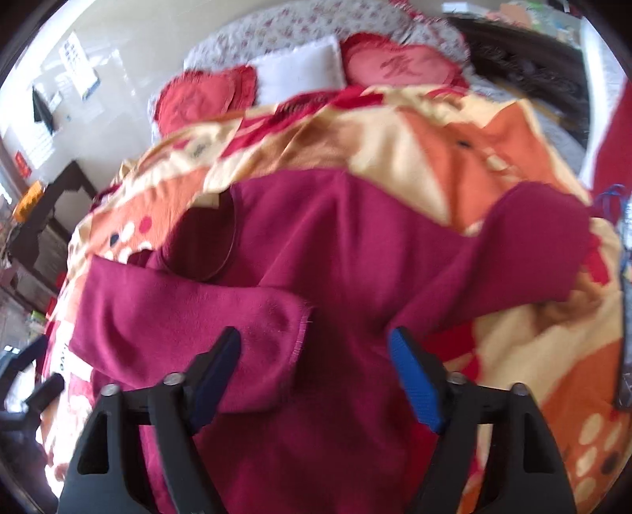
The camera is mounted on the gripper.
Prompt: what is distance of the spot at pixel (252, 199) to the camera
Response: 220 mm from the camera.

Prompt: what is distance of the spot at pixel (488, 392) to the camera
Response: 62 mm from the camera.

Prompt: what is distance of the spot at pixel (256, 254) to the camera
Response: 210 mm from the camera.

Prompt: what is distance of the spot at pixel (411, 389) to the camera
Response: 83 mm from the camera.

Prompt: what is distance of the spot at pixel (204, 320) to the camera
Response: 164 mm from the camera.

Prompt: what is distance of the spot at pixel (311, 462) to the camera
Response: 115 mm from the camera.

